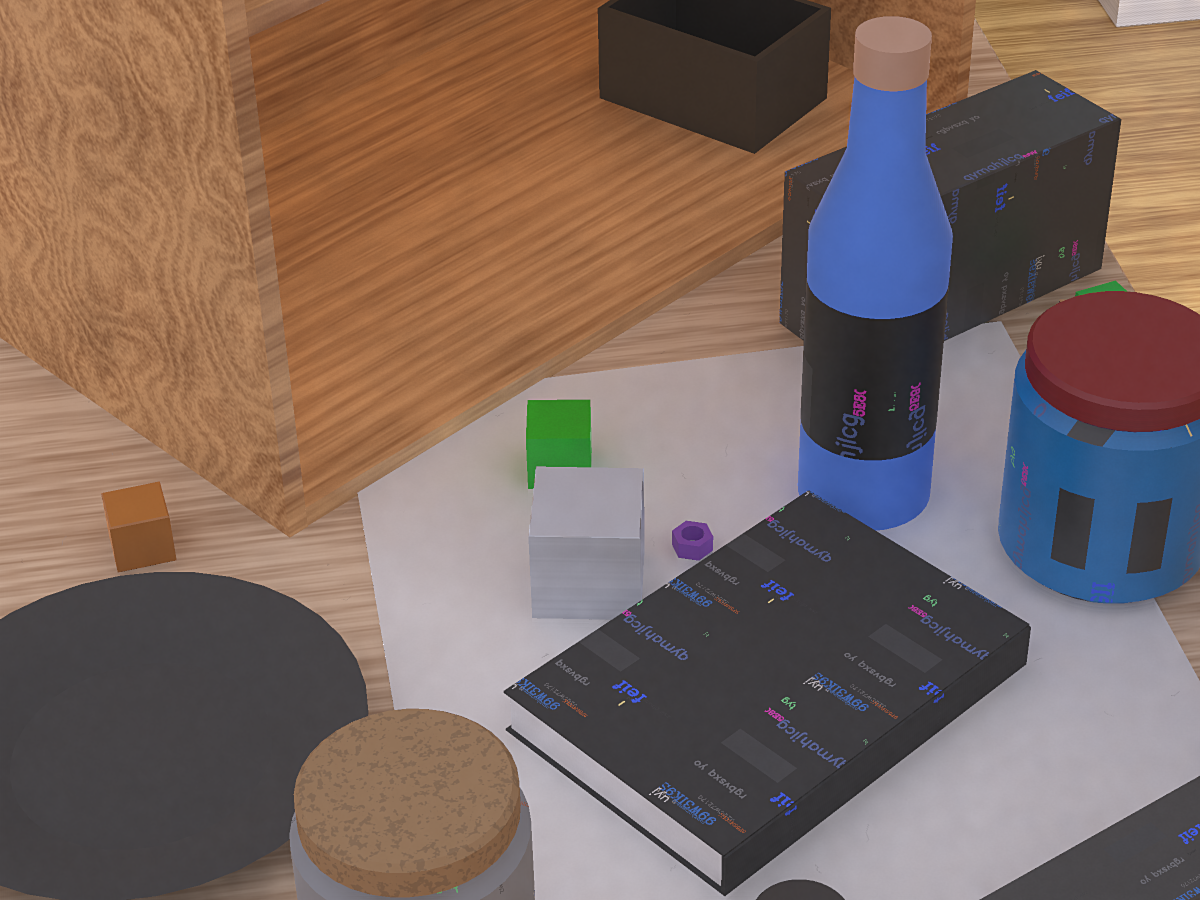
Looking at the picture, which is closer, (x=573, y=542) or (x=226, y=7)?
(x=226, y=7)

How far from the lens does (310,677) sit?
984mm

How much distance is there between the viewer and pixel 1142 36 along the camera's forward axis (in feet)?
9.012

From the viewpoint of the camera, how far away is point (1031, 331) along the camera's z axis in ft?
3.290

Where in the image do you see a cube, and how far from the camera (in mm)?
(558, 435), 1080 mm

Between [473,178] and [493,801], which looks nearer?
[493,801]

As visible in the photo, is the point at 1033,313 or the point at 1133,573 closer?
the point at 1133,573

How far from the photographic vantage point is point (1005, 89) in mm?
1195

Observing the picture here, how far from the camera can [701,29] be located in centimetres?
137.5

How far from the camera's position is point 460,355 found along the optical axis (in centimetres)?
116.3

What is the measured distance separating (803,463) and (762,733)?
171 mm

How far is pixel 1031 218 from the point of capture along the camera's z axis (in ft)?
3.840

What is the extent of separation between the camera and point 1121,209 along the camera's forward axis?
246.3 cm

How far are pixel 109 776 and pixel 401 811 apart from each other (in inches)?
9.83

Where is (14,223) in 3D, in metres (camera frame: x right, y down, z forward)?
(-0.274, -0.106, 1.128)

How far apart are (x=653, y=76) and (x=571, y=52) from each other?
0.092 meters

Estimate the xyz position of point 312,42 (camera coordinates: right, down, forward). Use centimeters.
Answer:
(-15.9, -22.5, 132.9)

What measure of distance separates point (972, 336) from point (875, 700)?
0.942 ft
